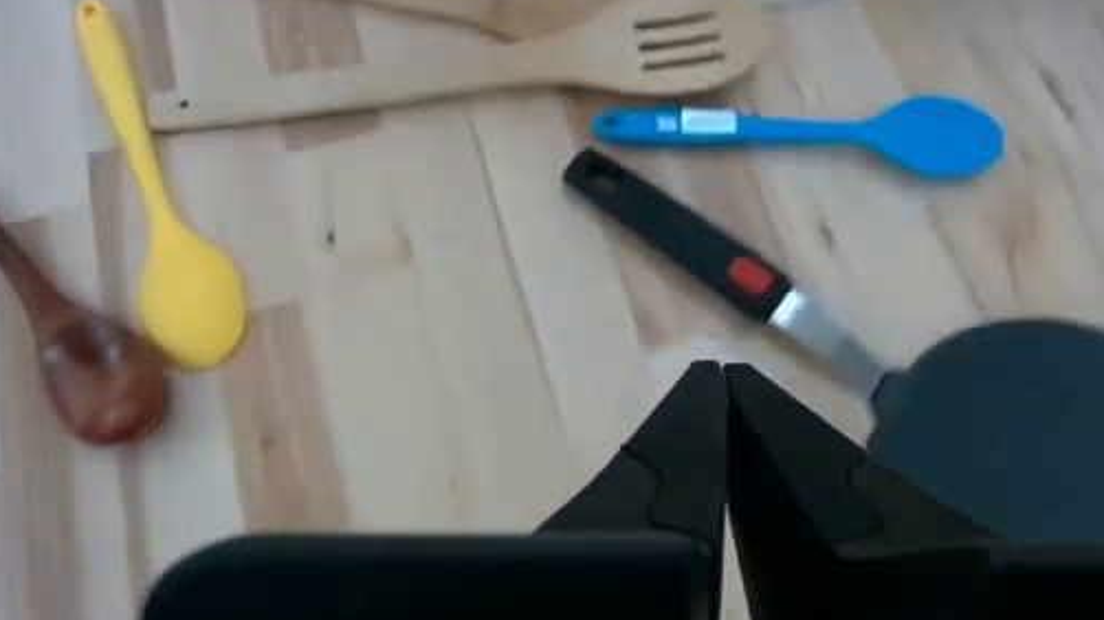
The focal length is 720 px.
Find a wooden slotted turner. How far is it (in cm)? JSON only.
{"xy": [667, 45], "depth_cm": 36.1}
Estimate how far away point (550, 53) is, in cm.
35.5
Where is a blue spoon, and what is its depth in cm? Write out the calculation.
Location: (935, 135)
Endpoints: (601, 138), (1001, 138)
Apparent span = 1001 - 601 = 400 px
True span ≈ 19.9 cm
Depth = focal length · true span / apparent span = 720 · 19.9 / 400 = 35.8 cm
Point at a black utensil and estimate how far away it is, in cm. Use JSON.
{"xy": [1063, 410], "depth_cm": 28.1}
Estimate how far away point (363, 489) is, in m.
0.295
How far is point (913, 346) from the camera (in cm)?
33.1
